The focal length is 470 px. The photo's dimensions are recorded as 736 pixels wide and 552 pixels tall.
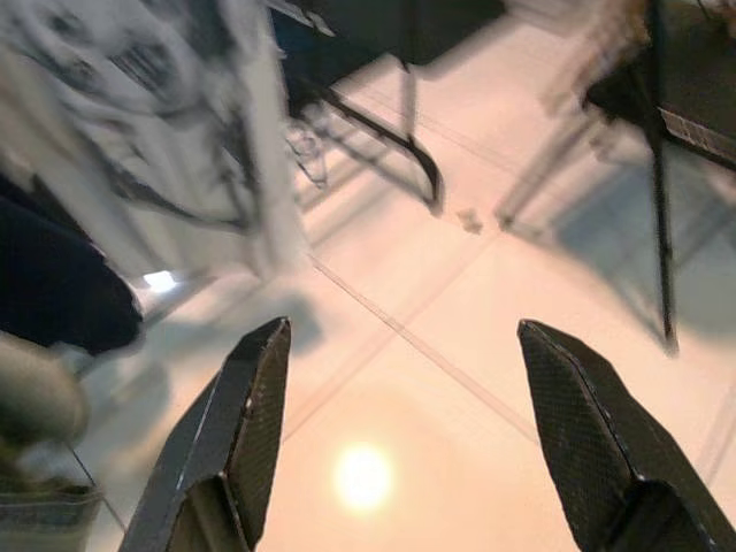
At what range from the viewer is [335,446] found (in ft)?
2.62

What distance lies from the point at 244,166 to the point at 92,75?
0.18m

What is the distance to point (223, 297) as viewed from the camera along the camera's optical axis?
0.95 metres

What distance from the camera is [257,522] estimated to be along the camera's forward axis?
3.26 inches

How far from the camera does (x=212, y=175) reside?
2.019 feet

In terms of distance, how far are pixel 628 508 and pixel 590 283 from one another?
3.270ft

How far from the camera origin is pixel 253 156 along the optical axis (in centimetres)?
59.7

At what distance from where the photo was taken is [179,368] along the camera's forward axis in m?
0.87

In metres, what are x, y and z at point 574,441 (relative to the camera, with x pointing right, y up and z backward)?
(0.036, -0.030, -0.085)

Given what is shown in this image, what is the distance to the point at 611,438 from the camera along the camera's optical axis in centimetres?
7.4

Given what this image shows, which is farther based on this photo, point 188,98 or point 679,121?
point 679,121

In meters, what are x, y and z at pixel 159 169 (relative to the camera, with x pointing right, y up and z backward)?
(-0.262, 0.129, -0.591)

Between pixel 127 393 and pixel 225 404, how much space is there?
0.89 meters

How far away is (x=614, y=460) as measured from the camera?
0.07 meters

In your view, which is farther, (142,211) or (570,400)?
(142,211)

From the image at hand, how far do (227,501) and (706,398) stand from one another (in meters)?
1.00

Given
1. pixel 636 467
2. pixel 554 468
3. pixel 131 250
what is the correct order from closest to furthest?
1. pixel 636 467
2. pixel 554 468
3. pixel 131 250

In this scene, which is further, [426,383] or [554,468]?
[426,383]

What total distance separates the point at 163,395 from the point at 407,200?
652 millimetres

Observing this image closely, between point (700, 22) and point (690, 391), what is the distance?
674 millimetres

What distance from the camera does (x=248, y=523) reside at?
0.08m

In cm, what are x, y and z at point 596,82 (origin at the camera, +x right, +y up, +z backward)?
(39.0, 33.1, -82.6)

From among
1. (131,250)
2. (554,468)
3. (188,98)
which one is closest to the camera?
(554,468)
